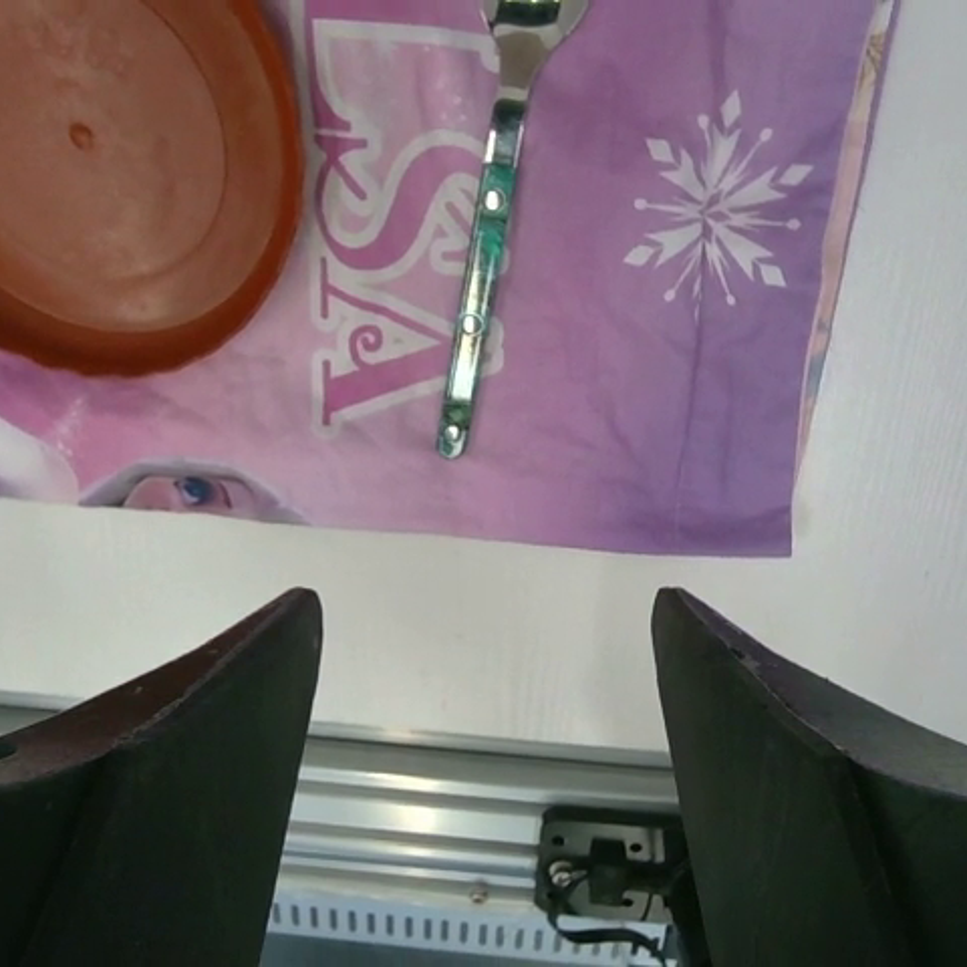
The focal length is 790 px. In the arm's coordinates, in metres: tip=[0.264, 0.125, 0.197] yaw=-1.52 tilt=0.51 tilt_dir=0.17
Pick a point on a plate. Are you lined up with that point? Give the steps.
Plate: at (81, 166)
Where the gripper would land: (519, 380)
Offset right in the picture ≈ -0.164 m
Offset up in the picture ≈ 0.078 m
Picture right, in the arm's axes = (cos(yaw), sin(yaw)) = (cos(-1.52), sin(-1.52)) = (0.051, -0.999)
Picture up, in the arm's axes = (-sin(yaw), cos(yaw)) = (0.999, 0.051)
Move = offset right × picture right + offset up × picture up = -0.164 × (0.051, -0.999) + 0.078 × (0.999, 0.051) = (0.070, 0.168) m
Goal = tip + move = (0.264, 0.125) + (0.070, 0.168) = (0.334, 0.293) m
Distance to move = √(0.070² + 0.168²) = 0.182 m
Lined up (within 0.02 m)? 0.182 ≥ 0.02, so no
